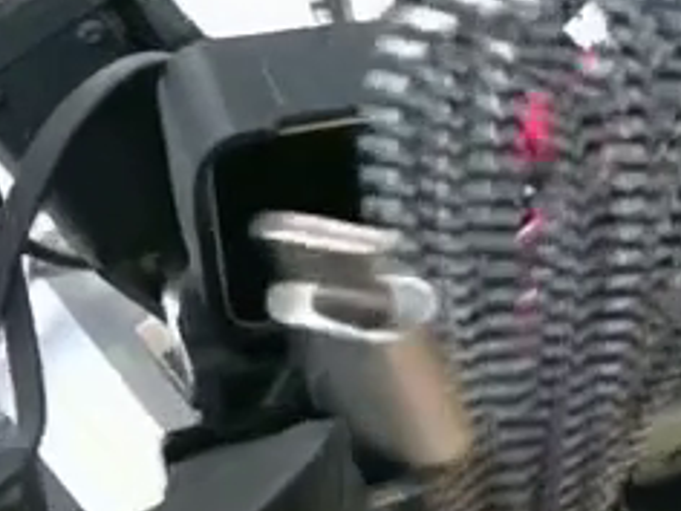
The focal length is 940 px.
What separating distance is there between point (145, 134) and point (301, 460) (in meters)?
0.14

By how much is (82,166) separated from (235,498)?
145mm

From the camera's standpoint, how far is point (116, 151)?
0.22 metres

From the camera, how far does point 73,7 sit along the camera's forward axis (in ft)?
0.71

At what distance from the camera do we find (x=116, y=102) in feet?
0.69

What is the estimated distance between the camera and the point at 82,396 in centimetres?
483.0

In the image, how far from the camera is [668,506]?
198 millimetres

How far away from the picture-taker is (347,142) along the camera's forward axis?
162 mm

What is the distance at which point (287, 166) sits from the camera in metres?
0.16

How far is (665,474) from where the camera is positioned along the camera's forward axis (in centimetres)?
19.4

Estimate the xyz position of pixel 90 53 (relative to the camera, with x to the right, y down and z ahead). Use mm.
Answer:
(-54, -44, 220)

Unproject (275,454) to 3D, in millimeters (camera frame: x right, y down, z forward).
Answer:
(-6, 20, 94)

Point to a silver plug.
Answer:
(333, 310)
